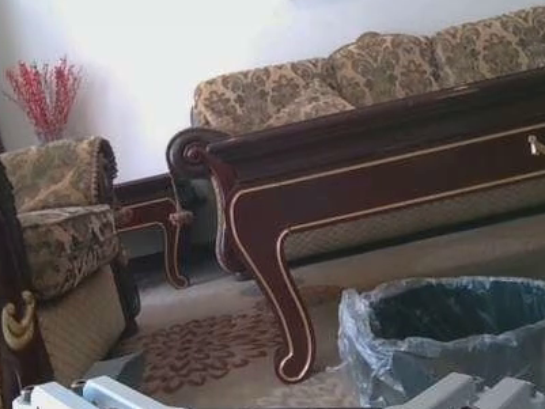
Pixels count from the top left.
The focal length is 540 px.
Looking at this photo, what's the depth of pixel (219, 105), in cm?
273.5 cm
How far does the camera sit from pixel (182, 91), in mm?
3029 mm
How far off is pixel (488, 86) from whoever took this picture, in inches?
39.9 in
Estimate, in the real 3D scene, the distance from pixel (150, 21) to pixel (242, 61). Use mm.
558 mm
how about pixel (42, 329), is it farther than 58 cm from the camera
yep
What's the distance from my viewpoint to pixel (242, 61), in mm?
3044 mm
